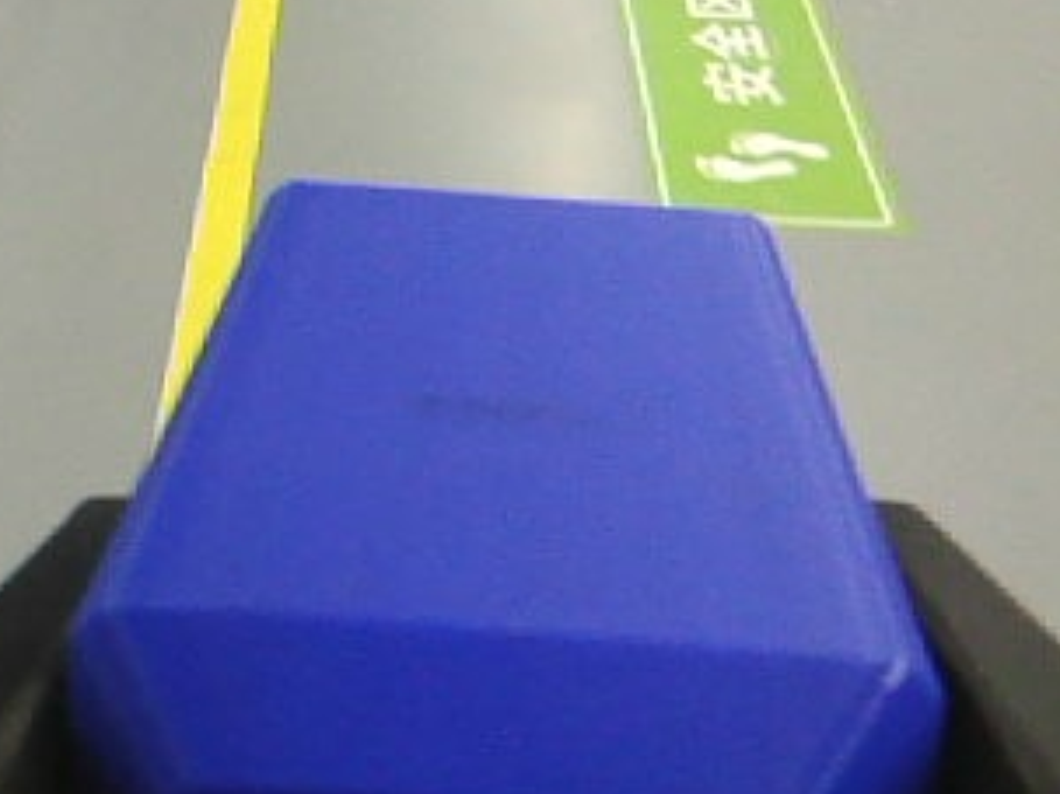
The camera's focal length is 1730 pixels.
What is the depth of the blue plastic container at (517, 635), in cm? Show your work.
Real span ≈ 4.5 cm
Edge pixels: (75, 633), (918, 638)
Span in the image = √((918 - 75)² + (638 - 633)²) = 843 px
Distance = focal length · real span / span in the image = 1730 · 4.5 / 843 = 9.2 cm
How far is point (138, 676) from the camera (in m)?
0.089
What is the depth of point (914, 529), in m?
0.112
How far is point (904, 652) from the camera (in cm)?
9.2
